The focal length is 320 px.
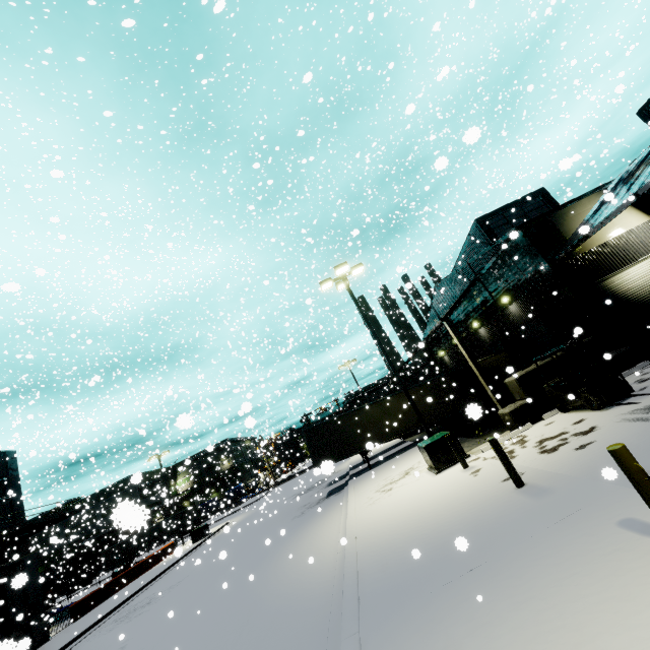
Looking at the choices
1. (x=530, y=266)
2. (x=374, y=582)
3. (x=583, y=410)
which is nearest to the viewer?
(x=374, y=582)

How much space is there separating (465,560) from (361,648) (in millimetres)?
2232

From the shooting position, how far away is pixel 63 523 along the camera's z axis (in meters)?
67.8

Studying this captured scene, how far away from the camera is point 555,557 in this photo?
4660mm

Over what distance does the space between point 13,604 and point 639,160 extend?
130 ft

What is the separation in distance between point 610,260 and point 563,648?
18139 mm

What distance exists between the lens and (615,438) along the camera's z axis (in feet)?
25.9

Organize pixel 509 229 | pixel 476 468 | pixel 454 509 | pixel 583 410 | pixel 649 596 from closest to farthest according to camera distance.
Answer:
pixel 649 596, pixel 454 509, pixel 476 468, pixel 583 410, pixel 509 229

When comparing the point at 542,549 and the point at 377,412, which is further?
the point at 377,412

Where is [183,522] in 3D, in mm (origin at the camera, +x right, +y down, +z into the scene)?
(-22533, 31416, 51688)

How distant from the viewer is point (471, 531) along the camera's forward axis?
6602mm

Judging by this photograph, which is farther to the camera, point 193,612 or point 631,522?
point 193,612

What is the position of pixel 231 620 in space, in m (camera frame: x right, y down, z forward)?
(-2.65, 8.33, 9.18)

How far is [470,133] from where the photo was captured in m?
3.08

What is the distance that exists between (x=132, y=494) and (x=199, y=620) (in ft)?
240

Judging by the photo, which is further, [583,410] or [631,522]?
[583,410]

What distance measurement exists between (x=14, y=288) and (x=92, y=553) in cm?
8254

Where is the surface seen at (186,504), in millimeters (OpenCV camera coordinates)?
(-31646, 40919, 74188)

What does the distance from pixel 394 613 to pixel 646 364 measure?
1437cm

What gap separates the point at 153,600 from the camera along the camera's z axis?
1681 centimetres

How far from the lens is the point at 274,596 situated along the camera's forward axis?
30.3 feet

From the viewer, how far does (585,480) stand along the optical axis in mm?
6309

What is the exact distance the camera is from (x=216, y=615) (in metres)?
10.0
